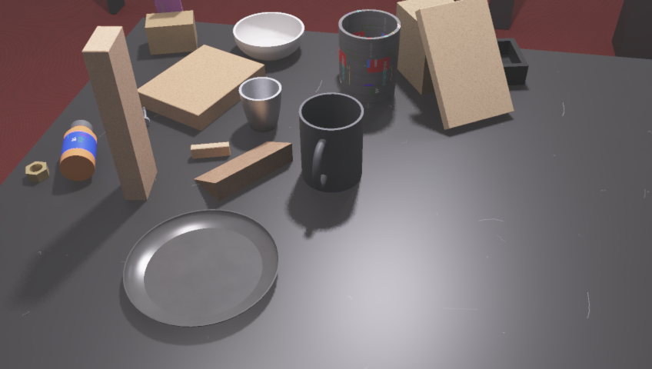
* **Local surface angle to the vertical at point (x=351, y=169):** 0 deg
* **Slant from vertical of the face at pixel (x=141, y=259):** 66 deg
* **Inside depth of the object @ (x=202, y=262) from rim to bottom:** 12 mm
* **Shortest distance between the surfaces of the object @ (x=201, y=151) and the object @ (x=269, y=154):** 8 mm
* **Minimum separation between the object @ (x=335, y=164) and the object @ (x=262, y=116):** 78 mm
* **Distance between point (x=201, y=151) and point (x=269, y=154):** 102 mm
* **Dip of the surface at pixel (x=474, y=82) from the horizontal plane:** 50 deg
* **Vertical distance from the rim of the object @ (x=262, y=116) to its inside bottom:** 58 mm
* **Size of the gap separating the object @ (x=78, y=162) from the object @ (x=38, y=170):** 22 mm
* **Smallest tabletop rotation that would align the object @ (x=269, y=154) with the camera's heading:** 50 deg
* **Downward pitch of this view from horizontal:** 41 deg
